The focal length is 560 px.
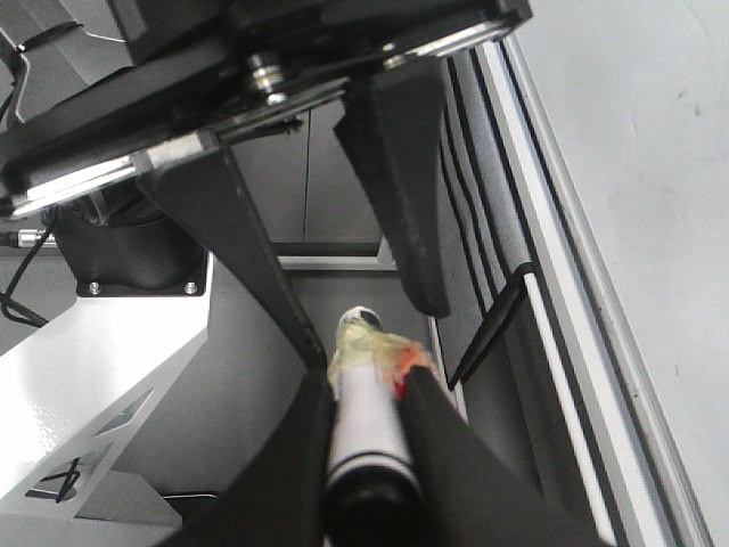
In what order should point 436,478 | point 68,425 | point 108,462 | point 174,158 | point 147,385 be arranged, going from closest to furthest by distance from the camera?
point 436,478 → point 174,158 → point 68,425 → point 147,385 → point 108,462

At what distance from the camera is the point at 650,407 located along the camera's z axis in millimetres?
331

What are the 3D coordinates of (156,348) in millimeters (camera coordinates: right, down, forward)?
(-155, 63, 409)

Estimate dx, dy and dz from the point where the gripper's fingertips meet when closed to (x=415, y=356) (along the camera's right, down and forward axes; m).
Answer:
(0.011, -0.008, 0.022)

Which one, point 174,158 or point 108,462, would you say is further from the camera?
point 108,462

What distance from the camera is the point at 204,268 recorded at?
1.409 feet

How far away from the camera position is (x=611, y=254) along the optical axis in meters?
0.374

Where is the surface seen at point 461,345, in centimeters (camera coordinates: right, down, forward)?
(11.3, 10.3, 68.0)

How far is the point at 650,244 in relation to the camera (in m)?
0.333

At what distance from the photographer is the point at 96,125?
133 millimetres

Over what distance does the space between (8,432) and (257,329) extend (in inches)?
33.38

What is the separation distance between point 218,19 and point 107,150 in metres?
0.043

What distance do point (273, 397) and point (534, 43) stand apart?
86.3 centimetres

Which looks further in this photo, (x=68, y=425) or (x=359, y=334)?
(x=68, y=425)

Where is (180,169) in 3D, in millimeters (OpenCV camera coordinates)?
(-43, -21, 129)

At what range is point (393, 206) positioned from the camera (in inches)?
6.23

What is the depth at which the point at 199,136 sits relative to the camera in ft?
0.421

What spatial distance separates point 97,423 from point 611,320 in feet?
1.178

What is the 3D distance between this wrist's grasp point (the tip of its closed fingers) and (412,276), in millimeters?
57

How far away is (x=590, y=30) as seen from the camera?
40.0 centimetres

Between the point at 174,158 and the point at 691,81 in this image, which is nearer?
the point at 174,158

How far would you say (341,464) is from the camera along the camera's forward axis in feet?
0.278

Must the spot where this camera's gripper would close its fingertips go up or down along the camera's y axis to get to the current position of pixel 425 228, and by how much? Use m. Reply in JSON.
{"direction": "up", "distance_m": 0.041}

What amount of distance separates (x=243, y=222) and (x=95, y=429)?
1.111ft

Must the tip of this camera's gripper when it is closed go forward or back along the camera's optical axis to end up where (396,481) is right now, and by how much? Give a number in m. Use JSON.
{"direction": "back", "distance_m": 0.034}

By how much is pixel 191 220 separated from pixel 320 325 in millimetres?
1113

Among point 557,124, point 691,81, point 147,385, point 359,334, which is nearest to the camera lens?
point 359,334
